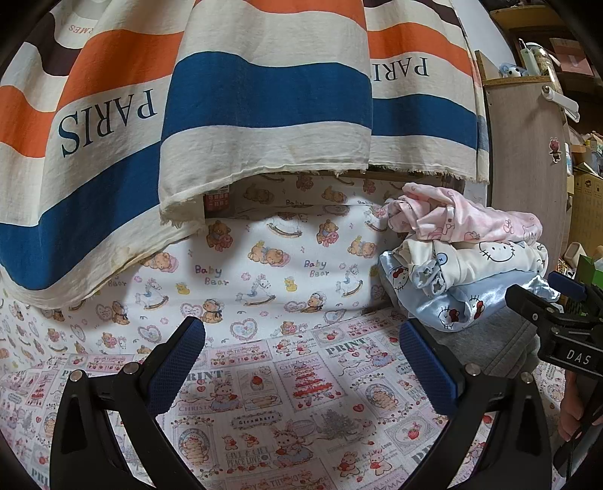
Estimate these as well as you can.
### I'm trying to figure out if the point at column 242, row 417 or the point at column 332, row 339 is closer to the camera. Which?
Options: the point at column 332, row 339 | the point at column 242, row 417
the point at column 242, row 417

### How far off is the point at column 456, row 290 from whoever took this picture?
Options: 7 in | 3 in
7 in

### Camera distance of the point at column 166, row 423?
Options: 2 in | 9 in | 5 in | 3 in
5 in

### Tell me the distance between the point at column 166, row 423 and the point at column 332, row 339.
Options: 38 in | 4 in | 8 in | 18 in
8 in

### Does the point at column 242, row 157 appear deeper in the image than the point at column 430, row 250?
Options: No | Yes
No

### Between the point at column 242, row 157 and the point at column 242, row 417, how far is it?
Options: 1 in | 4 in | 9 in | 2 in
9 in

